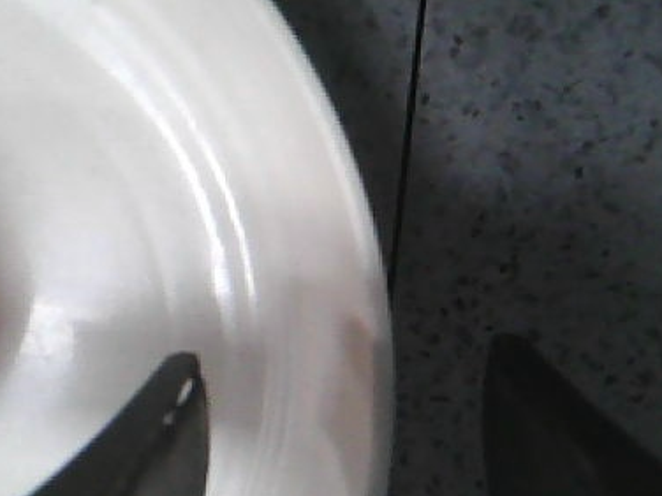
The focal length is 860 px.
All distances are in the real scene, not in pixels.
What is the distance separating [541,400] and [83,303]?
0.305 feet

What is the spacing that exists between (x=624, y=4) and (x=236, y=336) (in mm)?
90

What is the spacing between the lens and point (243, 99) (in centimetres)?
14.0

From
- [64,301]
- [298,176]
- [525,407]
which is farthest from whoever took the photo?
[64,301]

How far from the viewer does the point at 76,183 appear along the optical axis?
157mm

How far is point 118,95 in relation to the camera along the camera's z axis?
15.2 cm

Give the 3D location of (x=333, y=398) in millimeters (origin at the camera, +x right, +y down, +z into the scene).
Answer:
(0, 24, 140)

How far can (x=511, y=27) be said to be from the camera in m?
0.151

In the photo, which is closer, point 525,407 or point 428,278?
point 525,407

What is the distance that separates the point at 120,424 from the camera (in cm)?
9.5

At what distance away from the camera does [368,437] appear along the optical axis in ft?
0.438

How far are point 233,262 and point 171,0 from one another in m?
0.046

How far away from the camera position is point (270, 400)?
15.3cm

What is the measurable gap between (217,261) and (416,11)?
0.186 feet

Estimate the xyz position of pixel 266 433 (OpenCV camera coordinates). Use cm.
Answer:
(-1.1, 3.2, 15.3)

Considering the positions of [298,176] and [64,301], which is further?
[64,301]

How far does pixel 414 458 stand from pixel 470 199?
4.8 centimetres

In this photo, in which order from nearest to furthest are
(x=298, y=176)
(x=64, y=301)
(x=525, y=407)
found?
(x=525, y=407), (x=298, y=176), (x=64, y=301)

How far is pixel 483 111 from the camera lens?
153 millimetres

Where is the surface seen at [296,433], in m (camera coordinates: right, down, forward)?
(-0.006, 0.031, 0.147)

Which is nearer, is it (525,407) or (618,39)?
(525,407)

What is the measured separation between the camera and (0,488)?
0.165 metres

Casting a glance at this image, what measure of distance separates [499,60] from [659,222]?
0.040 meters
